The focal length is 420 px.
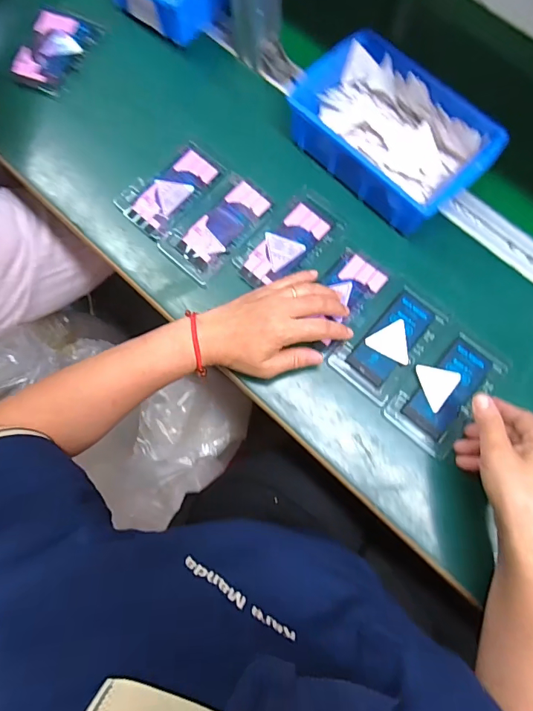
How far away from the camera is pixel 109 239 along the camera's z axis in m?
0.472

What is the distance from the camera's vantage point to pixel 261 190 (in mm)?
476

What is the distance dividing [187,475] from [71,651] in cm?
64.7

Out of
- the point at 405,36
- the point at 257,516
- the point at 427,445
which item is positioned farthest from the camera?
the point at 405,36

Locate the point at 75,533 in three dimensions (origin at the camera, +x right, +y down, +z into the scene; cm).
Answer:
(-10.2, 9.4, 23.1)

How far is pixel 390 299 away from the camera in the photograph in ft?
1.482

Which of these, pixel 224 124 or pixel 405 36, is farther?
pixel 405 36

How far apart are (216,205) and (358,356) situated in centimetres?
23.3

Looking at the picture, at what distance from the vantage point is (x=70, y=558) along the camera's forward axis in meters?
0.216

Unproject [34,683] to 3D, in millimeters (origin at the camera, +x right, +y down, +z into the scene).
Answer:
(-88, 124, 168)

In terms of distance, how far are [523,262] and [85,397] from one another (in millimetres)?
485

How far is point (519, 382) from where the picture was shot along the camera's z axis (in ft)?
1.456

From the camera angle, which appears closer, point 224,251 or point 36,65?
point 224,251

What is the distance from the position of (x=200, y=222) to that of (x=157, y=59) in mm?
243

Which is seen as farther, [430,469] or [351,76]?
[351,76]

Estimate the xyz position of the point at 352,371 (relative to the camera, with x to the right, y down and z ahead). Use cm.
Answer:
(9.0, 1.6, 44.3)

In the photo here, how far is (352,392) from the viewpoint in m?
0.441

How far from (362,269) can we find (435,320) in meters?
0.094

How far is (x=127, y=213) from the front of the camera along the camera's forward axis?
1.560 ft

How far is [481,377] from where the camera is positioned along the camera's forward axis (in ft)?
1.421

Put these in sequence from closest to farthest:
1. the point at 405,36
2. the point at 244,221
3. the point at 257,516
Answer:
1. the point at 244,221
2. the point at 257,516
3. the point at 405,36

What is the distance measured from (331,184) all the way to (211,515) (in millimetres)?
422

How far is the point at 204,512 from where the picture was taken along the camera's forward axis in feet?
1.756
